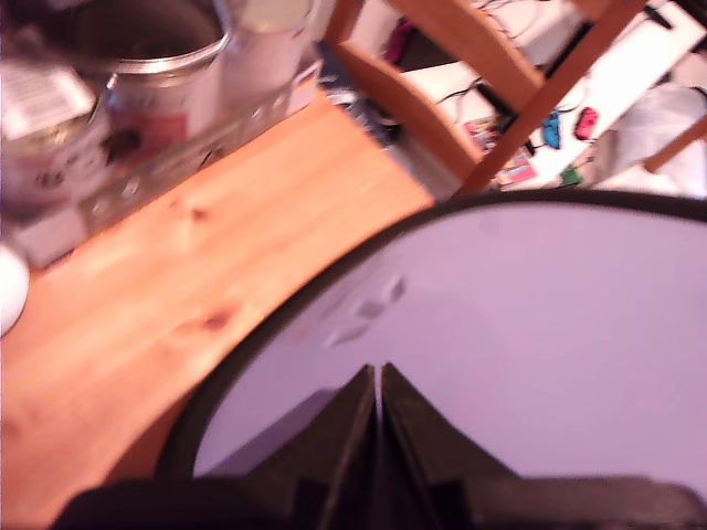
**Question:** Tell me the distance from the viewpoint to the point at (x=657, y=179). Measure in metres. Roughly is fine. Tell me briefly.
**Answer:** Looking through the camera, the point at (x=657, y=179) is about 1.21m away.

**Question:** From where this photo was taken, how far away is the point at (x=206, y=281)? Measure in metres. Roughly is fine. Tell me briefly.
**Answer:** The point at (x=206, y=281) has a depth from the camera of 0.46m.

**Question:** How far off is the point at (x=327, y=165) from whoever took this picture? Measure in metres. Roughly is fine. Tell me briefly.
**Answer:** Relative to the camera, the point at (x=327, y=165) sits at a depth of 0.55m.

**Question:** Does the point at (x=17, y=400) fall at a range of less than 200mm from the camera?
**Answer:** no

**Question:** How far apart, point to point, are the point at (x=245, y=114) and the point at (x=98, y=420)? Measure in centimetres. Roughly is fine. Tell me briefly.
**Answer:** The distance of the point at (x=245, y=114) from the point at (x=98, y=420) is about 31cm.

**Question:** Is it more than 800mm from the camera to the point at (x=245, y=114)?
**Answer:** no

